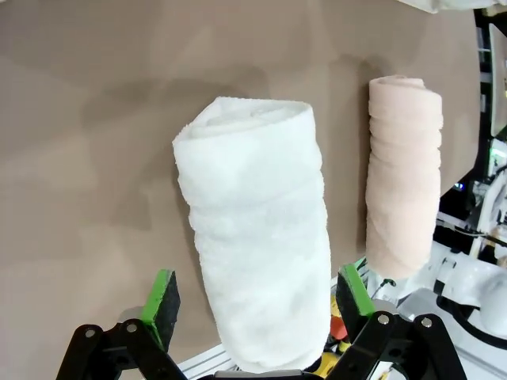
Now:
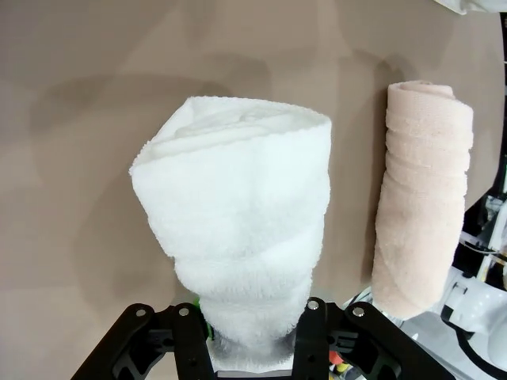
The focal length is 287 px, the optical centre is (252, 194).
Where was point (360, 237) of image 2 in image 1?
[353, 210]
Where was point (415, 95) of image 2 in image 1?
[390, 87]
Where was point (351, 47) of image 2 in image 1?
[337, 51]
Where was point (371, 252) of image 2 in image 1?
[363, 224]
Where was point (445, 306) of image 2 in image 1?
[437, 281]
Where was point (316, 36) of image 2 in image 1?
[309, 44]
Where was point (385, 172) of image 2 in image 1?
[370, 153]
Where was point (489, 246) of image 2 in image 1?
[478, 229]
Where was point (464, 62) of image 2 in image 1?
[437, 55]
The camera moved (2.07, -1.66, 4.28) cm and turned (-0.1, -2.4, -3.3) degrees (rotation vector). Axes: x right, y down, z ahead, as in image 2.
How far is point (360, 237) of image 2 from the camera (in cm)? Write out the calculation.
In image 1: (353, 210)
Lens distortion: too large to triangulate
Depth: about 25.9 cm
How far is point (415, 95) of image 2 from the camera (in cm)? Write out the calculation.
In image 1: (390, 87)
Lens distortion: too large to triangulate
Depth: about 17.8 cm
